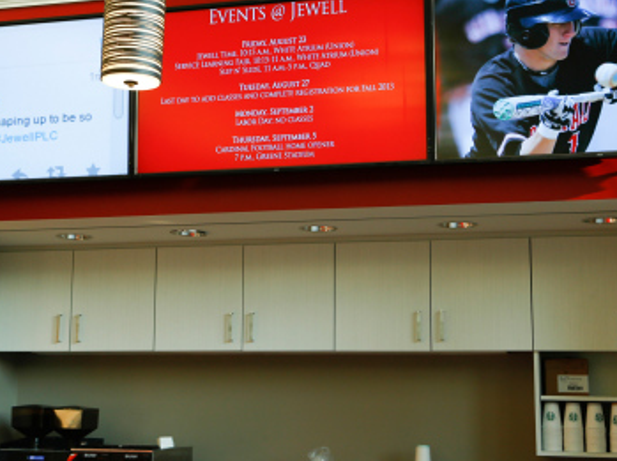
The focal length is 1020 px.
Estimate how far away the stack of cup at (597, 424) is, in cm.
484.4
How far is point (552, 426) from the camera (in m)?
4.87
